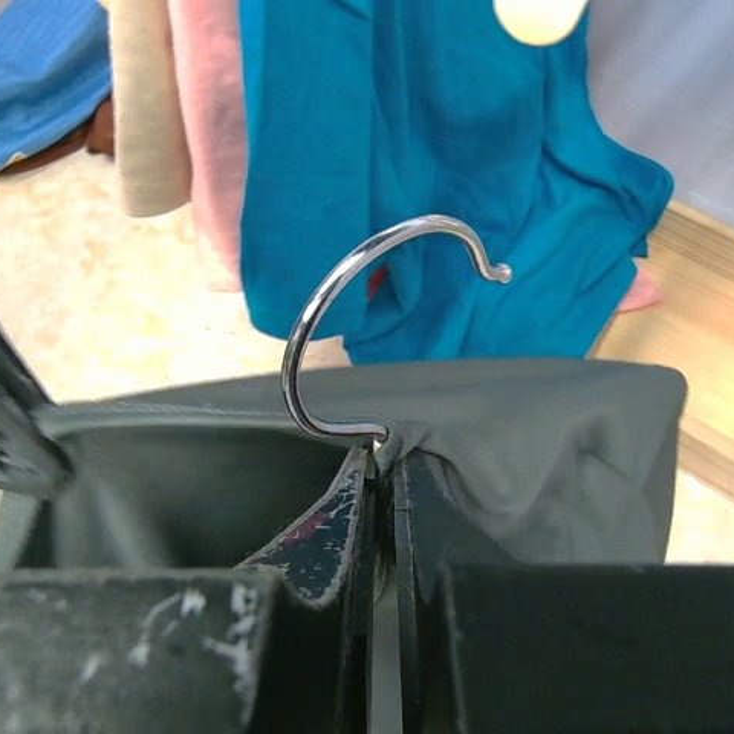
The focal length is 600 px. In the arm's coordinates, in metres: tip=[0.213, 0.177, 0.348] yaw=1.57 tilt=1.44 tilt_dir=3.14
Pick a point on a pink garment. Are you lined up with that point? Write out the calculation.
Pink garment: pixel (204, 95)
Spot straight below the gripper: (384, 649)
Offset right in the picture: about -0.092 m
Offset up in the picture: about 0.203 m
Picture right, in the arm's axes = (cos(yaw), sin(yaw)) = (cos(1.57), sin(1.57)) = (0.001, 1.000)
Picture up, in the arm's axes = (-sin(yaw), cos(yaw)) = (-1.000, 0.001)
Move = offset right * picture right + offset up * picture up = -0.092 * (0.001, 1.000) + 0.203 * (-1.000, 0.001) = (-0.203, -0.092) m
Goal = tip + move = (0.213, 0.177) + (-0.203, -0.092) = (0.010, 0.085) m
Length of the move = sqrt((-0.203)^2 + (-0.092)^2) = 0.223 m
Lined up (within 0.02 m)? 0.223 >= 0.02, so no
